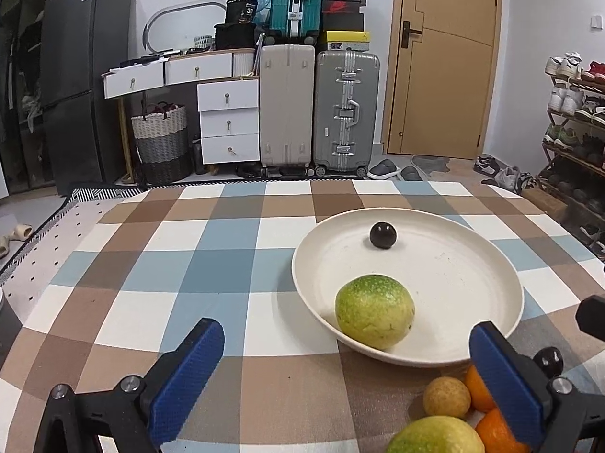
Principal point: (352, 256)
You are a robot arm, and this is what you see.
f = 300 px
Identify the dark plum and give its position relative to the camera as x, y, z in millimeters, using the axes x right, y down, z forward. (42, -1, 330)
